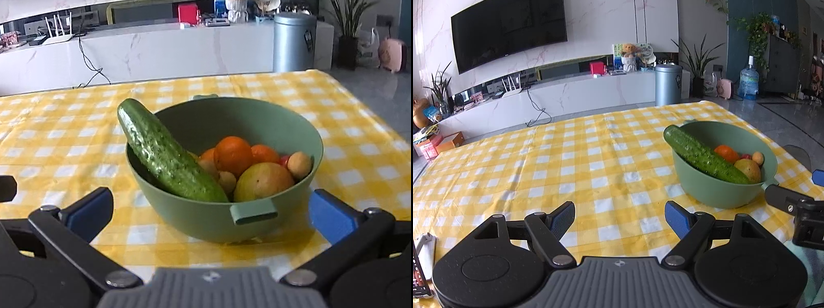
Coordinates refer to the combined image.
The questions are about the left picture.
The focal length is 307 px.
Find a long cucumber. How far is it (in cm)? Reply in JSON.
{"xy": [168, 159], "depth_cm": 25.9}
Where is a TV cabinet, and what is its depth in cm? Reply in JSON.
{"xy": [136, 56], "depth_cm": 181.7}
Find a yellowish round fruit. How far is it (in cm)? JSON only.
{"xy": [264, 181], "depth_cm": 27.7}
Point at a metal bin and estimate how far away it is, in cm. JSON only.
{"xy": [294, 42], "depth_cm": 161.5}
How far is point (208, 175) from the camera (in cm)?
25.6
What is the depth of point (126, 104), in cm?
30.6
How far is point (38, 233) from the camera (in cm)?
7.2
